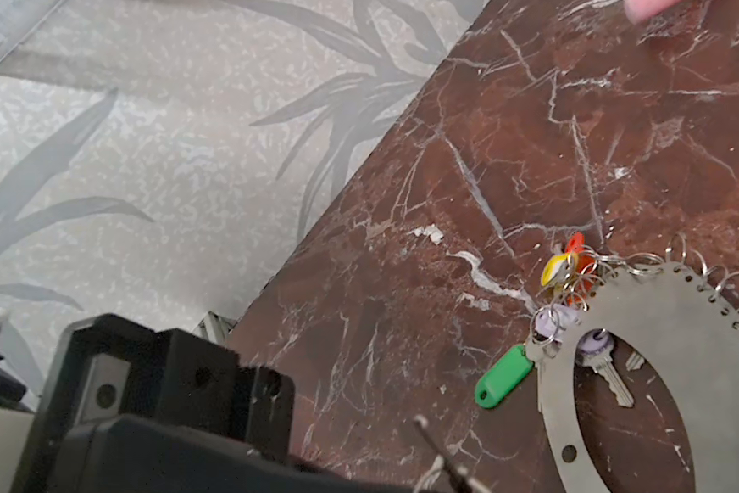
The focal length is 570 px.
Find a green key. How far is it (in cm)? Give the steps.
Pixel: (513, 366)
Opposite edges: (478, 402), (526, 354)
Span in the image = sqrt((526 - 478)^2 + (402 - 354)^2) = 68 px
Physical span ≈ 4.5 cm
Distance = focal length * physical span / span in the image = 570 * 4.5 / 68 = 37.7 cm
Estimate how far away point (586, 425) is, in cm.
32.6
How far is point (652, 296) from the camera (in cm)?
33.3
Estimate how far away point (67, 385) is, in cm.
14.8
